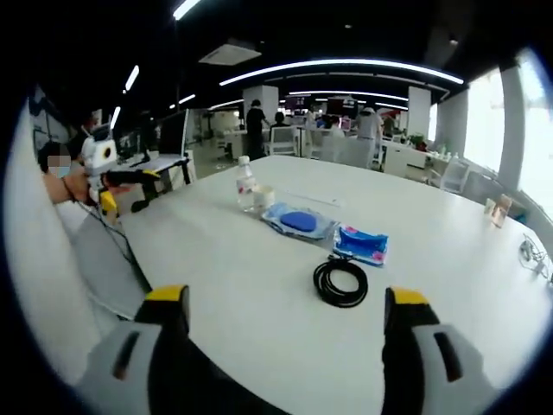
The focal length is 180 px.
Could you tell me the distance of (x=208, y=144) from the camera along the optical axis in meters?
5.252

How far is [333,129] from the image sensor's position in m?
2.492

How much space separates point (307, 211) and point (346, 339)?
0.388 metres

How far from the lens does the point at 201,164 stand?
14.373 feet

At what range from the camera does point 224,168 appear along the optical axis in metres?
3.975

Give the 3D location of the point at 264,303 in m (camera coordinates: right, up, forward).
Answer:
(-0.036, -0.167, 0.293)

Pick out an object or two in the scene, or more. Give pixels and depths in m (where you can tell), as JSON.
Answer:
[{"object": "small pale cup", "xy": [264, 199], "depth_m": 0.529}, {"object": "coiled black cable", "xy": [340, 282]}, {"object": "small box", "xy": [497, 210]}, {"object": "blue packet", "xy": [361, 244], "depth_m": 0.407}, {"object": "blue disc", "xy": [300, 221], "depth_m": 0.506}, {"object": "clear water bottle", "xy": [246, 185]}]

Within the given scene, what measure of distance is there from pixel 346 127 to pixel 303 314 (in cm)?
350.2

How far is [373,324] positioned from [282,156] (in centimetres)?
130.7

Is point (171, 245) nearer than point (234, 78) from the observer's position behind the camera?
Yes

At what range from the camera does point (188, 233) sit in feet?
1.574

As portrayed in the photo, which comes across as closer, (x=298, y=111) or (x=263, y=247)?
(x=263, y=247)

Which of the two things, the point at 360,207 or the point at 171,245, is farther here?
the point at 360,207

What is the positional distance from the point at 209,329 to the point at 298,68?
19.084ft

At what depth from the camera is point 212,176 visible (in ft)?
3.123

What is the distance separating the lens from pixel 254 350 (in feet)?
0.686

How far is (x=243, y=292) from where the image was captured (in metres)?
0.311

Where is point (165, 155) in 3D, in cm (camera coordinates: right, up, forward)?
(-68.1, 31.1, 83.6)
